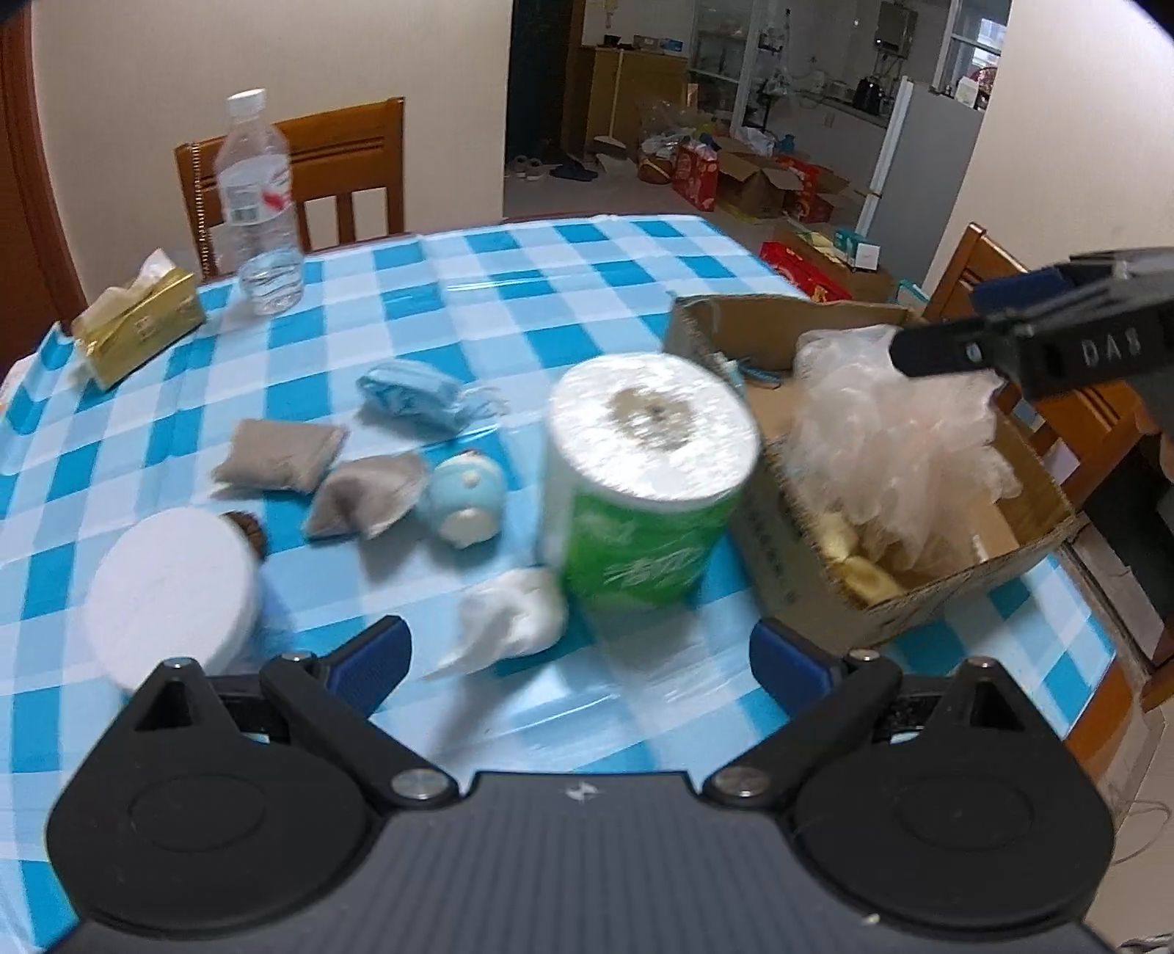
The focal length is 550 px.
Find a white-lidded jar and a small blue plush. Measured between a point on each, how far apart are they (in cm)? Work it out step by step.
White-lidded jar: at (173, 588), depth ≈ 18.7 cm
Small blue plush: at (467, 496), depth ≈ 27.3 cm
Gap in the image plane ≈ 12.6 cm
Depth gap = 27.3 - 18.7 = 8.6 cm
Total distance = √(gap in the image plane² + depth gap²) = √(12.6² + 8.6²) = 15.3 cm
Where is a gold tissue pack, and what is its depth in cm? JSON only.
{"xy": [136, 316], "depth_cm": 35.7}
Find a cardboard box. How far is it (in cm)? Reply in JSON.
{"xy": [822, 588], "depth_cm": 23.1}
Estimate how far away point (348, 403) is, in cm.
36.9
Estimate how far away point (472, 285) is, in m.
0.489
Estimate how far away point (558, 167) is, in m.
3.021
